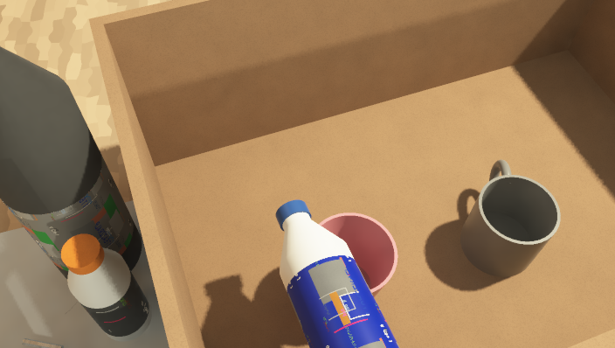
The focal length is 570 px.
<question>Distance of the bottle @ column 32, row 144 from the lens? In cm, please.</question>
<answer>40.5cm</answer>
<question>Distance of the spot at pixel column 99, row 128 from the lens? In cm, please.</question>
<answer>71.3cm</answer>
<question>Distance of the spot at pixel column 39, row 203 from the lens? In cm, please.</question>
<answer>45.4cm</answer>
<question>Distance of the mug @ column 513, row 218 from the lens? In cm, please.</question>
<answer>64.2cm</answer>
